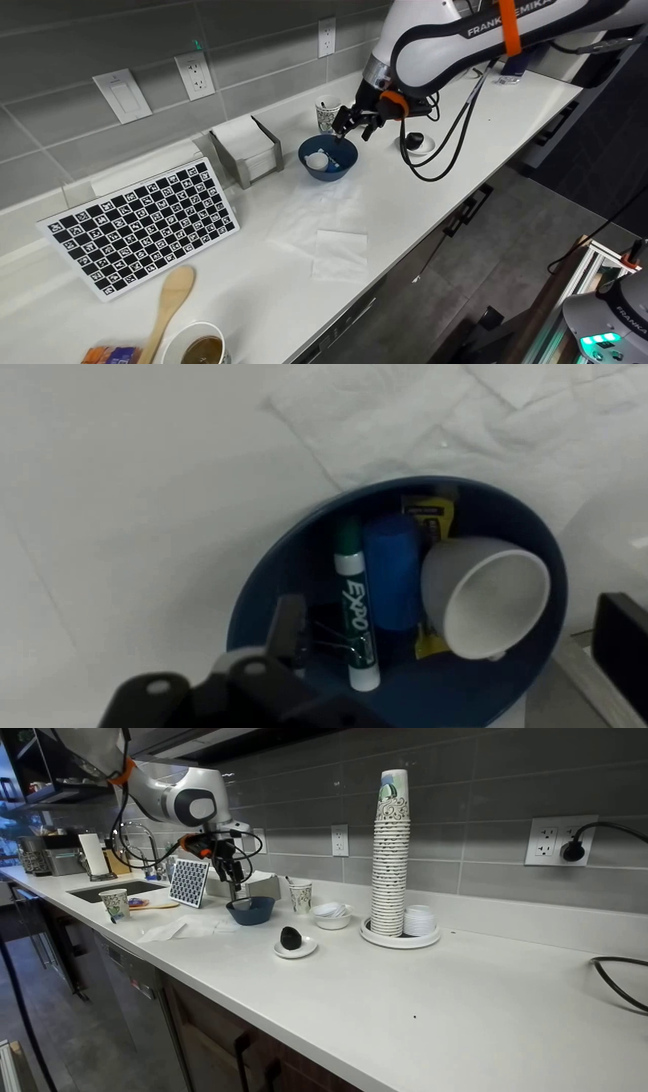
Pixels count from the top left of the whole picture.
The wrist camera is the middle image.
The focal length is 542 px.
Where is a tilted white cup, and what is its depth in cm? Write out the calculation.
Position in the image: (493, 598)
Edges: (421, 598), (549, 598)
Size in pixels = 549 − 421 = 128 px
Physical size ≈ 6.6 cm
Depth = focal length × physical size / size in pixels = 542 × 6.6 / 128 = 27.9 cm
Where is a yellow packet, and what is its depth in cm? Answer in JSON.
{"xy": [429, 511], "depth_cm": 29.8}
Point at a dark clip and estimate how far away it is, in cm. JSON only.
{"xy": [327, 624], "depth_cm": 32.6}
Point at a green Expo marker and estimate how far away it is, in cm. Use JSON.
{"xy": [357, 606], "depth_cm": 30.6}
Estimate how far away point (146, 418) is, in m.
0.253
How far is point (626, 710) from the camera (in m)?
0.312
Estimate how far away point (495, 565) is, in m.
0.281
